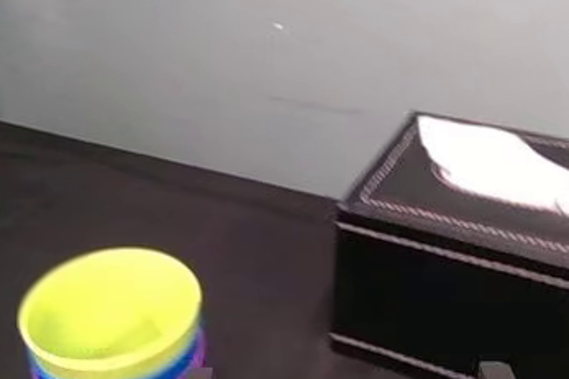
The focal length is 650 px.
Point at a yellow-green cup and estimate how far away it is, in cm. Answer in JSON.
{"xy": [110, 317], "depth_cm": 26.5}
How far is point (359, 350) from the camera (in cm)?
34.9
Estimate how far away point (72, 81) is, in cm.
91.6
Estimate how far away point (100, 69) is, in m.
0.883
